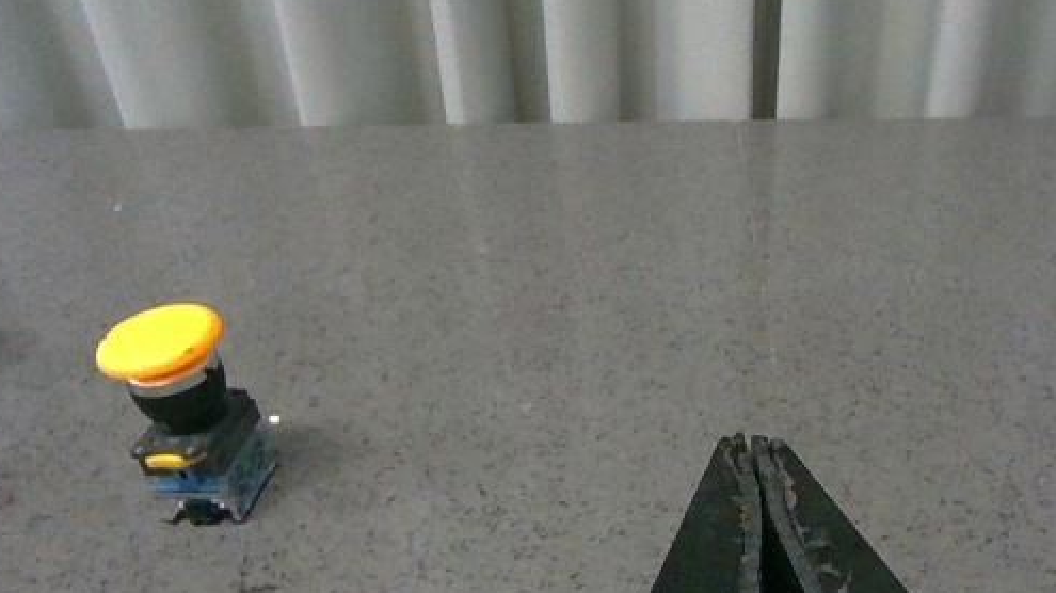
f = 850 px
true width of the yellow button near 165,342	4 cm.
